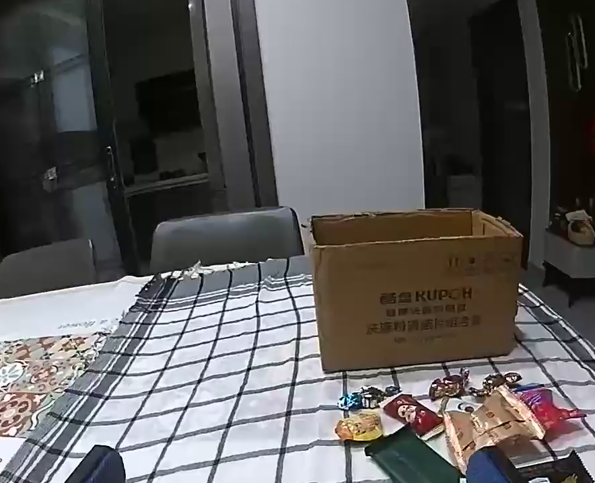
Question: How much distance lies between point column 151, row 347 and point column 266, row 225, point to point in inches? A rough figure will do. Just the number.
Answer: 19

Question: How far is point column 151, row 347 from me, looking through this camera in inches? A rough figure will do. Just the number.
Answer: 22

Question: please estimate depth for point column 301, row 126
Give it in inches. A rough figure will do. Just the number.
Answer: 63

Question: Along the camera's depth axis, how much farther is point column 99, row 95 than point column 109, row 305 in inches? A rough figure will do. Just the number.
Answer: 34

Question: In terms of distance from the camera, does point column 464, row 73 exceed point column 543, row 370?
Answer: Yes.

Question: Depth of point column 266, row 225 from the viewer in inches? A rough figure will do. Just the number.
Answer: 39

